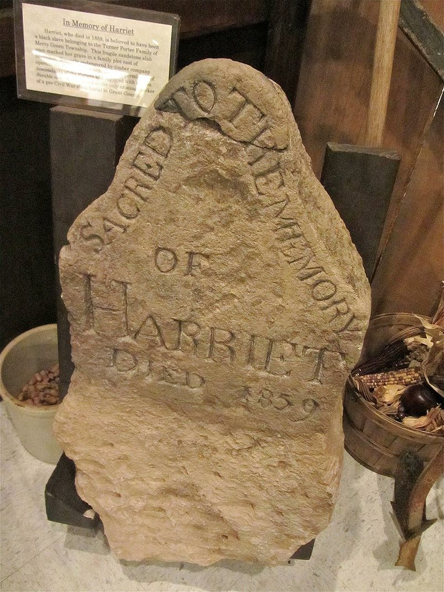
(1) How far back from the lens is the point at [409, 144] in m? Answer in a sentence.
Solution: Seen from the camera, the point at [409, 144] lies at a depth of 1.590 m.
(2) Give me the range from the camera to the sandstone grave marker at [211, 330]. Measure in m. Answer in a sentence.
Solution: The depth at the sandstone grave marker at [211, 330] is 1.140 m.
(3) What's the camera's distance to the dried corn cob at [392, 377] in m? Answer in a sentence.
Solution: Along the camera's viewing axis, the dried corn cob at [392, 377] is 1.649 m out.
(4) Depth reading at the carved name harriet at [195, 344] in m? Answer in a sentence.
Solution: The distance from the camera to the carved name harriet at [195, 344] is 1.158 m.
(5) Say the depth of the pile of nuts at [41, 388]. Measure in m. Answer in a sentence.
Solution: Measured from the camera, the pile of nuts at [41, 388] is 1.630 m away.
